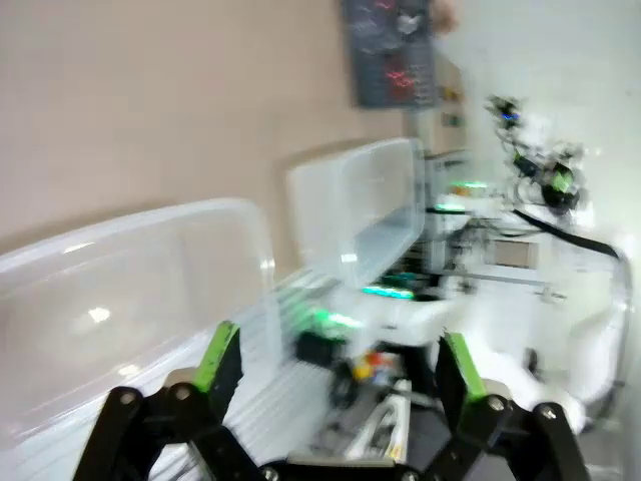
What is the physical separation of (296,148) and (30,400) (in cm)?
49.5

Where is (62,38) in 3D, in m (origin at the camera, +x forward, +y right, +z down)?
(0.237, -0.242, -0.194)

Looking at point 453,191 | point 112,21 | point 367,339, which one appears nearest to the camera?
point 112,21

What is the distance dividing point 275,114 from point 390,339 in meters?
0.61

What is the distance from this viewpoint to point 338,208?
20.25 inches

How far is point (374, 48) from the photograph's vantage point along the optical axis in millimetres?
605

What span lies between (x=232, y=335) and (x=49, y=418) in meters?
0.30

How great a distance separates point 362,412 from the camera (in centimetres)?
104.6

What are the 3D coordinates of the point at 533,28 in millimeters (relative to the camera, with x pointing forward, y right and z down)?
(2375, 1858, -1898)

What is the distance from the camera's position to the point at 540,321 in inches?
104.47

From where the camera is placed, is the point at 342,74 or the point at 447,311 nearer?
the point at 342,74

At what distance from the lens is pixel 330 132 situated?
63.2 centimetres

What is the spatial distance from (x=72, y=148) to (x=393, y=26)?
22.90 inches

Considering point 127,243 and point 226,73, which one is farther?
point 226,73

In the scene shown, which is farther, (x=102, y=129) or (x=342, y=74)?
(x=342, y=74)

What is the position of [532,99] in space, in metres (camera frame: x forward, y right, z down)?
(2.613, 1.845, -1.274)

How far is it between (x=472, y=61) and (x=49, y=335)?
345.8cm

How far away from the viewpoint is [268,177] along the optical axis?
1.663ft

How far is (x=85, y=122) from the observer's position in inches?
11.00

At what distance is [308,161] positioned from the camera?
0.59m

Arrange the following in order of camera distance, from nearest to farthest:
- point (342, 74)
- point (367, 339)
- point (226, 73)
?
1. point (226, 73)
2. point (342, 74)
3. point (367, 339)

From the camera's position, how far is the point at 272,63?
48.9cm

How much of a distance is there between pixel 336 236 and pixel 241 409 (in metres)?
0.44
